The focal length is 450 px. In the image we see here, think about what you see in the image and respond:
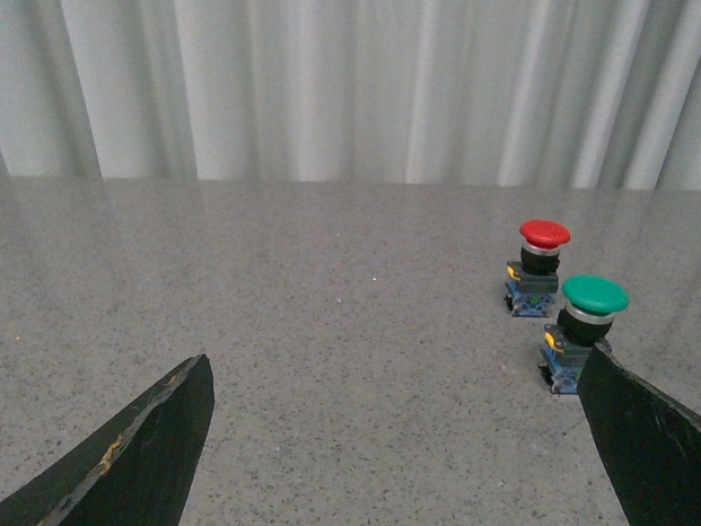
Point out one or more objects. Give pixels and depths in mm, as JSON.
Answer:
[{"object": "green button", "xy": [584, 333], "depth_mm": 279}]

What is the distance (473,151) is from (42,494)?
687mm

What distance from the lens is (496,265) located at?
0.461 m

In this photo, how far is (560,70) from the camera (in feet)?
2.039

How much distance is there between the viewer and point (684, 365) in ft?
1.085

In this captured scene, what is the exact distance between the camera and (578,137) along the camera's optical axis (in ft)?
2.189

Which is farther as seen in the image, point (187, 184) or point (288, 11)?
point (187, 184)

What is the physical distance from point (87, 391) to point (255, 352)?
4.46 inches

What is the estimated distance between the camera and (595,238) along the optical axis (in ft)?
1.726

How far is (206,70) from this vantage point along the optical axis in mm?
612

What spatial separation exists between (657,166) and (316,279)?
576 millimetres

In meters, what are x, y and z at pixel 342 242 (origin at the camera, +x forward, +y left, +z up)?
(0.505, 0.009, 0.023)

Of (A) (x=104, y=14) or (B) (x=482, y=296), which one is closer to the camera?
(B) (x=482, y=296)

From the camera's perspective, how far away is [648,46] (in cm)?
61.4

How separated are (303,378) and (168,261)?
22.9 centimetres

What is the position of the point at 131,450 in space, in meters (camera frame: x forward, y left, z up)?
(0.068, 0.034, -0.029)

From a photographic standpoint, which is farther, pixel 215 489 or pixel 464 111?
pixel 464 111

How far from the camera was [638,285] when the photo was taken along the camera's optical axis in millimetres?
435
